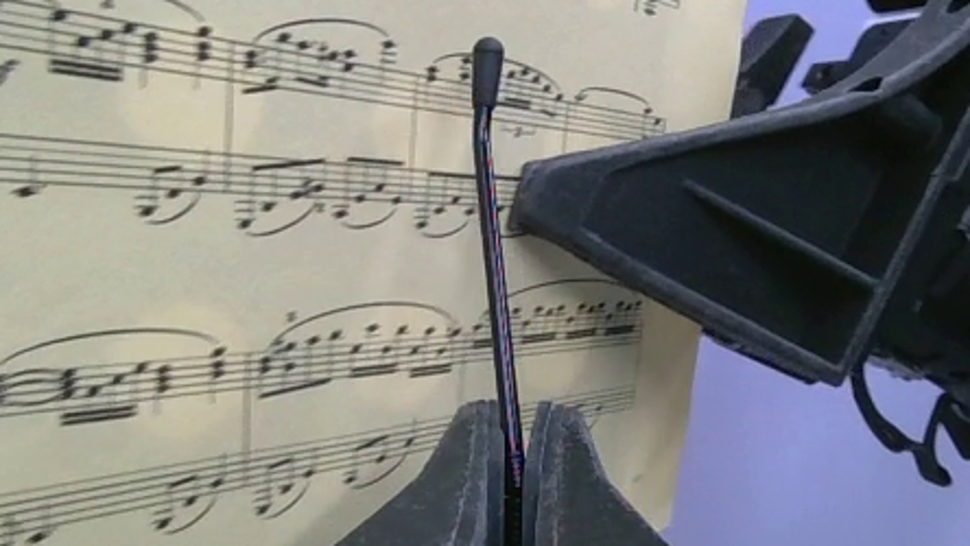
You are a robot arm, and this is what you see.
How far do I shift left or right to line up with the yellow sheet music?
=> left: 5.2 centimeters
